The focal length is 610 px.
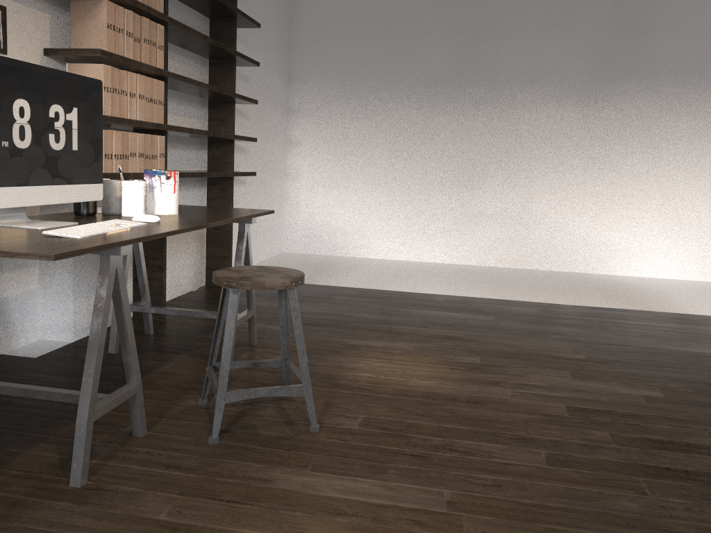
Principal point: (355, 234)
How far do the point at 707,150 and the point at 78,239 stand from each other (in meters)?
5.42

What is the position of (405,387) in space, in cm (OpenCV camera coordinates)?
(21, 63, 253)

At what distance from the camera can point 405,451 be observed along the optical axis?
6.45ft

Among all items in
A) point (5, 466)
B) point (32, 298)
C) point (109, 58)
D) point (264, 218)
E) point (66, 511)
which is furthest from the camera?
point (264, 218)

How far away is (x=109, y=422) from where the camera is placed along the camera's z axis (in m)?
2.08

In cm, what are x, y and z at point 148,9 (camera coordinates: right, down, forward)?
(-99, -108, 294)

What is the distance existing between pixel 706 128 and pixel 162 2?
4687 millimetres

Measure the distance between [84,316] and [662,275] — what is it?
4.87 m

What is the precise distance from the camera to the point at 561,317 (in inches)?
153

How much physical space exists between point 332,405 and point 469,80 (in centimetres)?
418

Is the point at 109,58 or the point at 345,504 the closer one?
the point at 345,504

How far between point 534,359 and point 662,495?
125 cm

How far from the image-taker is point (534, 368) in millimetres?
2856

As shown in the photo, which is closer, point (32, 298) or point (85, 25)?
point (85, 25)

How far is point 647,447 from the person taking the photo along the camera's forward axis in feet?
6.79

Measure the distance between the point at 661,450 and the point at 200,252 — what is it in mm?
3147

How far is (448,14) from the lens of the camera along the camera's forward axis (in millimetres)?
5721

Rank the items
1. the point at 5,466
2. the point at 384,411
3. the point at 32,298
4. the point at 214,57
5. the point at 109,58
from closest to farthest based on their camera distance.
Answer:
the point at 5,466, the point at 384,411, the point at 109,58, the point at 32,298, the point at 214,57

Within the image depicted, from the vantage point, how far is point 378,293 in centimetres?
437

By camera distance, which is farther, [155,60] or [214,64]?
[214,64]

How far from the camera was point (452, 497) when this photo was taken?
1.71 metres

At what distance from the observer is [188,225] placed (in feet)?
7.22

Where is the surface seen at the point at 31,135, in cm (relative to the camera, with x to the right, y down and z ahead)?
(-102, -31, 194)
